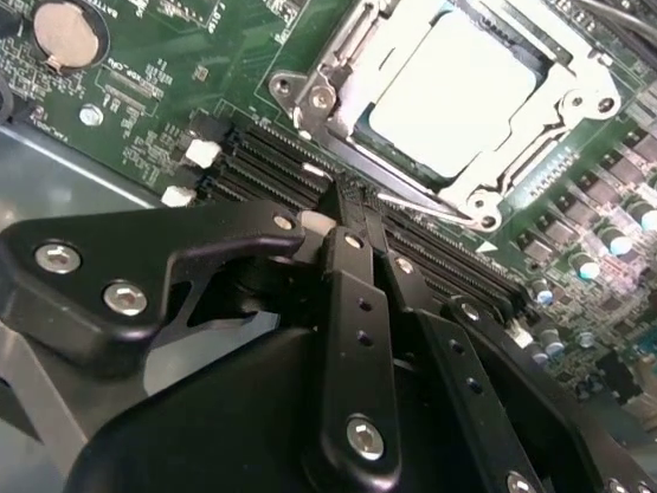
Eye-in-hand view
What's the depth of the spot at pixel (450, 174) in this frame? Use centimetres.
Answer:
That's 16.6 cm.
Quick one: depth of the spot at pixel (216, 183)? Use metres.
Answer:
Depth: 0.171 m.
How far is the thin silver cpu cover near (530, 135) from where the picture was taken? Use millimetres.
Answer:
That's 159 mm.
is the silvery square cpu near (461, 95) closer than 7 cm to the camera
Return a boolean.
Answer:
false
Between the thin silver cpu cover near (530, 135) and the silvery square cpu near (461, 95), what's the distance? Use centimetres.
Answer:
It comes to 3.0 cm.
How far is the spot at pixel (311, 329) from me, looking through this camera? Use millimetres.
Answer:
The camera is 90 mm from the spot at pixel (311, 329).
